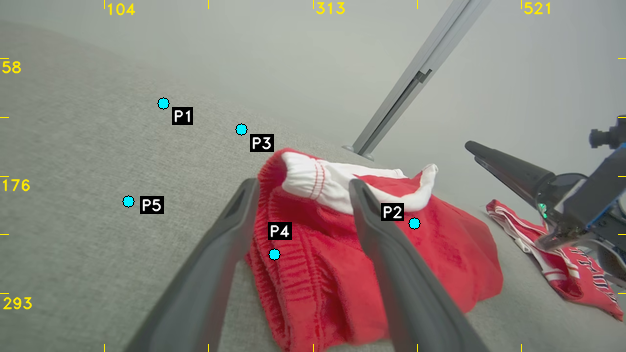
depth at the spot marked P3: 270 millimeters
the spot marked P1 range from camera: 243 millimeters
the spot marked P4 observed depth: 129 millimeters
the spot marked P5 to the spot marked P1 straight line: 133 millimeters
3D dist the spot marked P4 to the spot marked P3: 177 millimeters
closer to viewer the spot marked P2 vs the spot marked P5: the spot marked P5
